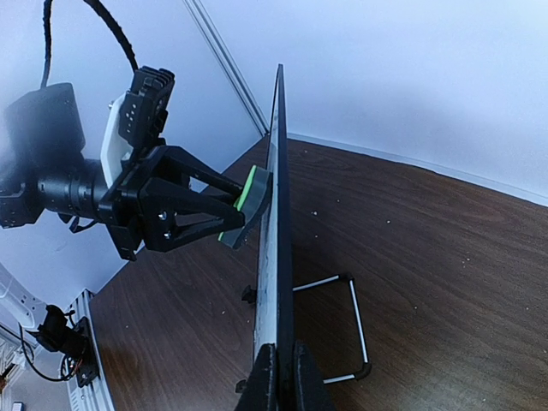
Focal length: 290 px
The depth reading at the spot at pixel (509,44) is 24.3 cm.
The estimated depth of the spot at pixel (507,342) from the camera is 23.3 cm.
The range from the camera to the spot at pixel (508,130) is 32.3 cm.
